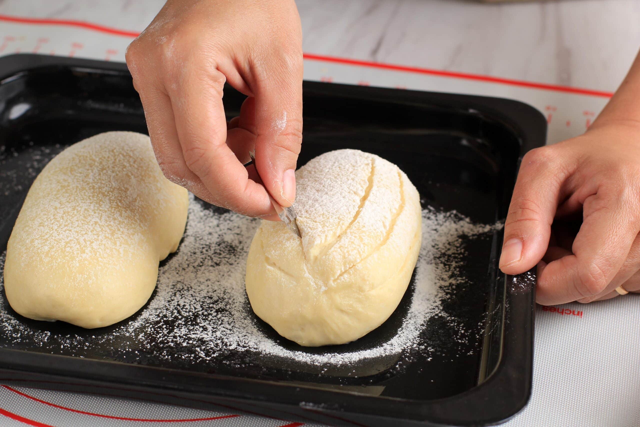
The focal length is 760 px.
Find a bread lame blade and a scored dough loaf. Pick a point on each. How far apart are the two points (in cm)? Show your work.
Bread lame blade: at (279, 209), depth ≈ 40.5 cm
Scored dough loaf: at (338, 251), depth ≈ 40.7 cm
Gap in the image plane ≈ 3.8 cm
Depth gap = 40.7 − 40.5 = 0.2 cm
Straight-line distance = √(gap in the image plane² + depth gap²) = √(3.8² + 0.2²) = 3.8 cm
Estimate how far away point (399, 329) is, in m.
0.424
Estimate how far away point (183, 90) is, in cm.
35.8
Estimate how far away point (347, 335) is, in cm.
41.1
